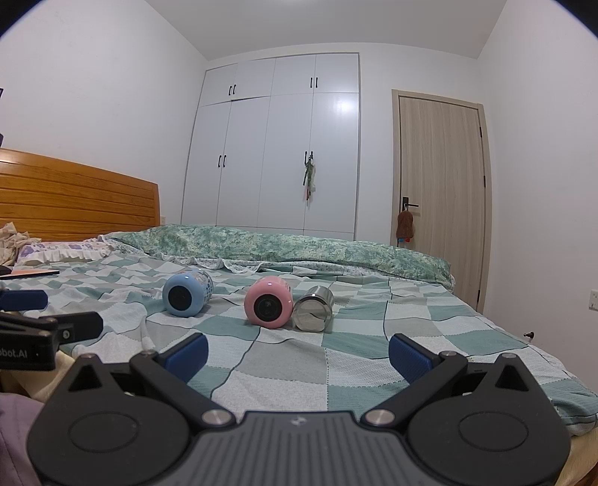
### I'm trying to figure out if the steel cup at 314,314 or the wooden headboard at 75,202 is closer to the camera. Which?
The steel cup

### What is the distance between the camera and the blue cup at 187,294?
Around 45.6 centimeters

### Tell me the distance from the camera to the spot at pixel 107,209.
Around 158.5 centimeters

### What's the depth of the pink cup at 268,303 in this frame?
Around 44.0 centimeters

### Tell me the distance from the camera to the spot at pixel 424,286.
Around 88.0 centimeters

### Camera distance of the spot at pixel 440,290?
Around 80.6 centimeters

